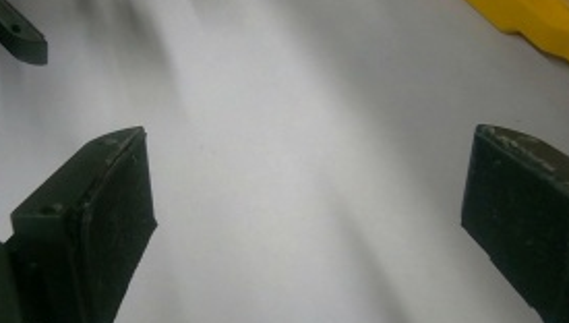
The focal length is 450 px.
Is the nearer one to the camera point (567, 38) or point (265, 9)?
point (567, 38)

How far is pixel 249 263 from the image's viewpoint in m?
0.181

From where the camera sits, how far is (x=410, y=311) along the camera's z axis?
0.160 meters

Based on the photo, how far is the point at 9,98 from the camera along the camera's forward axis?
10.37 inches

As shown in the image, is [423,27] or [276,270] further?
[423,27]

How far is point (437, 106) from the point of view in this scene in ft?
0.667

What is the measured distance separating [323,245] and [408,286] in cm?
3.5

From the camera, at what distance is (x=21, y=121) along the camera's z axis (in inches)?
9.88

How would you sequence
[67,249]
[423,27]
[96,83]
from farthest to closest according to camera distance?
[96,83] > [423,27] > [67,249]

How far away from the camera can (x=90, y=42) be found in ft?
0.899

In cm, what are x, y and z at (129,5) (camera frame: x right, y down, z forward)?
(-9.9, -10.0, 28.6)

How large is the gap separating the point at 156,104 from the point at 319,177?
0.327 ft

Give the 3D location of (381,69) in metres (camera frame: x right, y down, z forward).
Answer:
(0.047, -0.045, 0.221)

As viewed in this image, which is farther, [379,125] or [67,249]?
[379,125]

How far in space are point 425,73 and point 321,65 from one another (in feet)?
0.166

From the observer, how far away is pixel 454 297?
160mm

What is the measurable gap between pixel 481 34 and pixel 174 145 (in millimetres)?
159

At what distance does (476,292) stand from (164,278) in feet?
0.396

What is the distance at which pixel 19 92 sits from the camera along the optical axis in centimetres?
26.5

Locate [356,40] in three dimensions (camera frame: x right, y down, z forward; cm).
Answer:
(3.7, -6.2, 23.4)

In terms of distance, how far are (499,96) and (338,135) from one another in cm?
7.3

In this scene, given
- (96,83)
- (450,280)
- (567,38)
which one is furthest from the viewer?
(96,83)

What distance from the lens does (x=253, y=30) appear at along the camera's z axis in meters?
0.253
